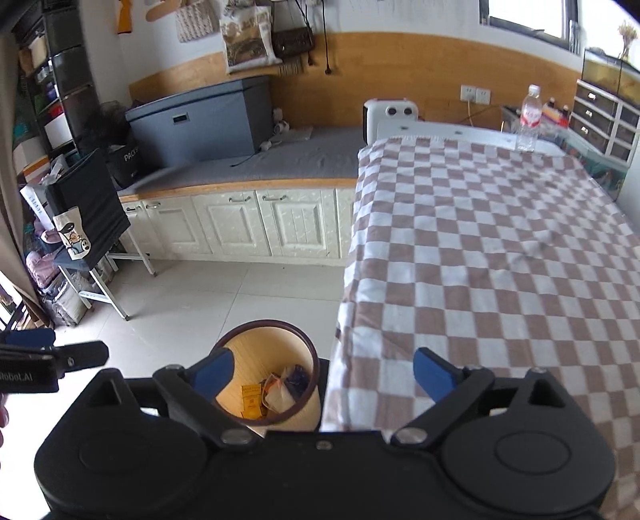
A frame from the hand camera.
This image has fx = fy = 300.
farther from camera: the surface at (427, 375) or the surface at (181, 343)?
surface at (181, 343)
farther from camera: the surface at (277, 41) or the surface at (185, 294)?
surface at (185, 294)
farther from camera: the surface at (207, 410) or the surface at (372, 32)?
surface at (372, 32)
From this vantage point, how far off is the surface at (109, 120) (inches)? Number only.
45.5
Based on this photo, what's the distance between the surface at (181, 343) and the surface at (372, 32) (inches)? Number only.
69.0
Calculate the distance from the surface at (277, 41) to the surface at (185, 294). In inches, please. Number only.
54.1
